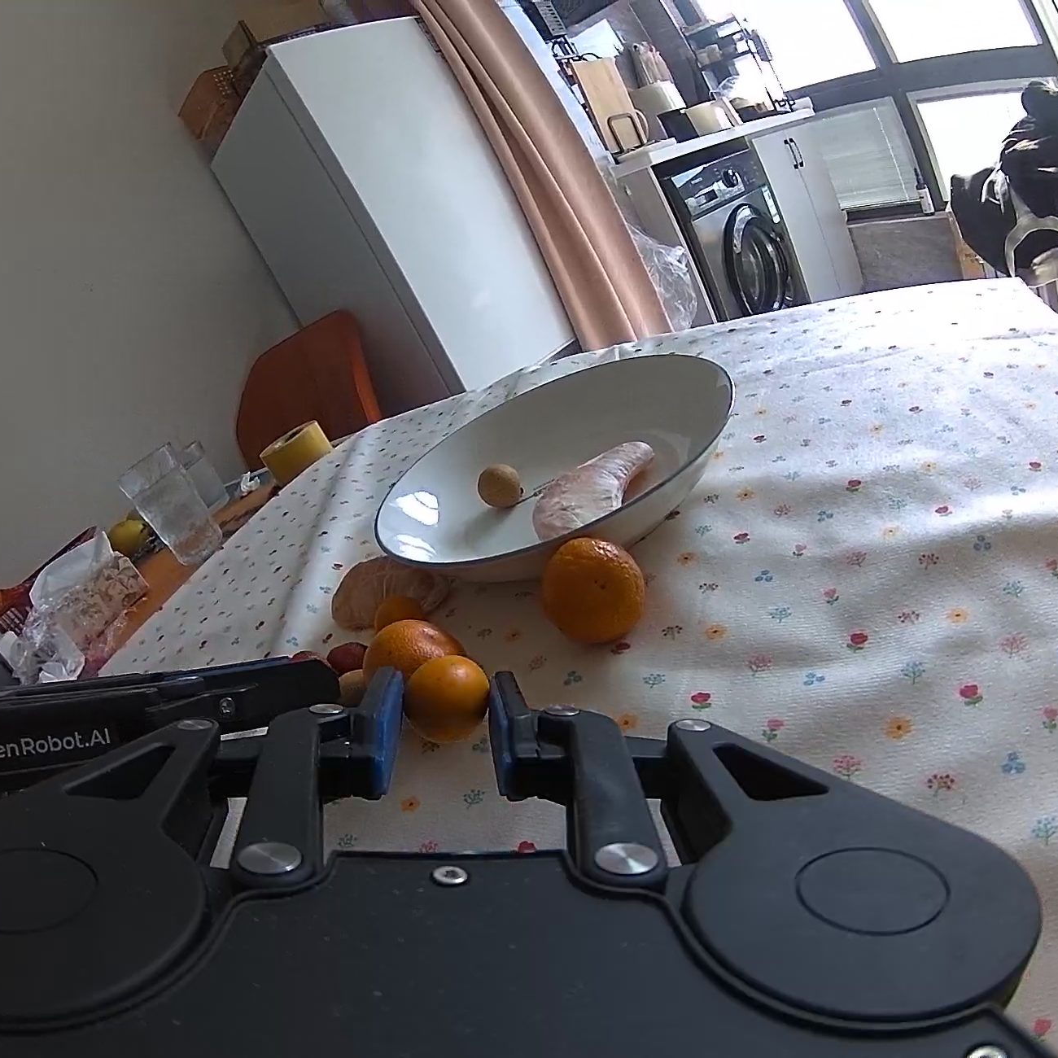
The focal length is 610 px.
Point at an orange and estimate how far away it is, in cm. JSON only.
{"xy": [592, 585], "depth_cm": 20.8}
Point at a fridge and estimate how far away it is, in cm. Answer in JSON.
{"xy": [365, 181], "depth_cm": 96.4}
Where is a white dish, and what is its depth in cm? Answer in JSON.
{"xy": [668, 402], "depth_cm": 31.9}
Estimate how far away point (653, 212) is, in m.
1.37
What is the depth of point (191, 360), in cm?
133.1
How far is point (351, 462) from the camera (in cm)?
57.8
